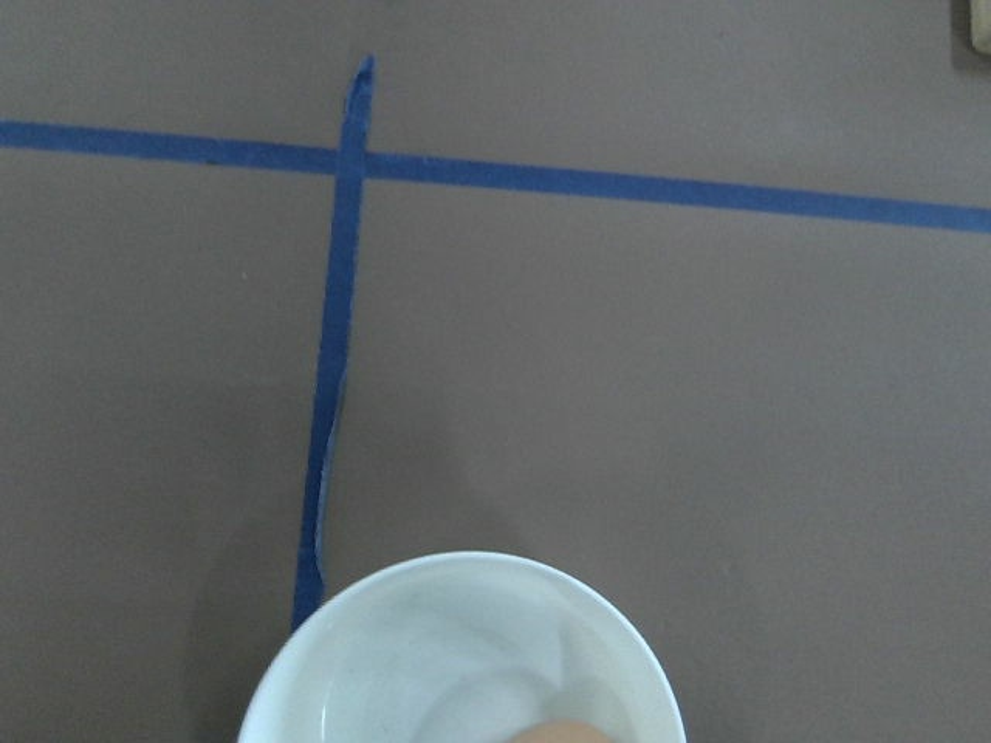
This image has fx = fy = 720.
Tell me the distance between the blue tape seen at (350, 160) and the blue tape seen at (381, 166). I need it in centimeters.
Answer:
approximately 1.1 centimetres
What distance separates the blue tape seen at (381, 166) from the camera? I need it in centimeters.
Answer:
approximately 25.3 centimetres
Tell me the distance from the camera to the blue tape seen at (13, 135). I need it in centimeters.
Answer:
approximately 24.1 centimetres
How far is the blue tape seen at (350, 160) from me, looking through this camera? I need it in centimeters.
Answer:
approximately 25.2 centimetres
